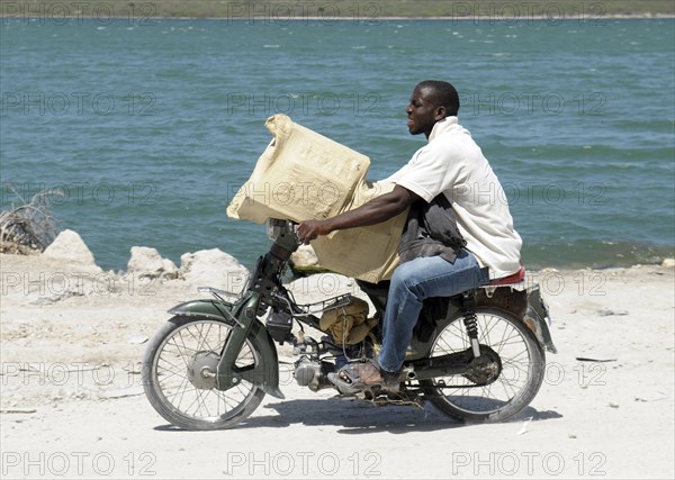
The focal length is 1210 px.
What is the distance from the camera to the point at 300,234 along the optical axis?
648cm

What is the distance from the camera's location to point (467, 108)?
1313 inches

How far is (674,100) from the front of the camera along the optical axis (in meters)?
35.9

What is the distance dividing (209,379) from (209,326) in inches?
15.2

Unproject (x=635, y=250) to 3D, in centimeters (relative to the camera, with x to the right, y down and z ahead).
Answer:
(417, 14, 1697)

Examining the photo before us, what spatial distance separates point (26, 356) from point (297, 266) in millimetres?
2711

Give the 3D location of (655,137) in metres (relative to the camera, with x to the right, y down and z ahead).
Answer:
(7.39, -2.38, 28.16)

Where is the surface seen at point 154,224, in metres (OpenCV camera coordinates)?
(-2.85, -0.25, 18.88)

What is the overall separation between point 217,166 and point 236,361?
55.6 ft

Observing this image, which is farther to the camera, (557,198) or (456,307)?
(557,198)

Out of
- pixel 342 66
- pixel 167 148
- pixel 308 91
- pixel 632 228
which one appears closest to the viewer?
pixel 632 228

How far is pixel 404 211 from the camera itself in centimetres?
666

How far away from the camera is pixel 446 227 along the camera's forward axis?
652 centimetres

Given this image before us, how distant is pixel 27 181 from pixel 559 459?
1758 centimetres

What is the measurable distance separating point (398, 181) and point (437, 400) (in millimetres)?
1502

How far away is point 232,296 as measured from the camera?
7059 millimetres

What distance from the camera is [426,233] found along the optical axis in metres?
6.60

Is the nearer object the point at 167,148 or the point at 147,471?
the point at 147,471

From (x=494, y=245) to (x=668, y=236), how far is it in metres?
11.9

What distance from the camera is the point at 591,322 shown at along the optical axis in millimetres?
9969

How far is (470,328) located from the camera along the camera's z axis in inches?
274

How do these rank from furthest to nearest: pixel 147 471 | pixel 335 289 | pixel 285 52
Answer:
pixel 285 52 > pixel 335 289 > pixel 147 471

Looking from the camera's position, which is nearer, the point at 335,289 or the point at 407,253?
the point at 407,253
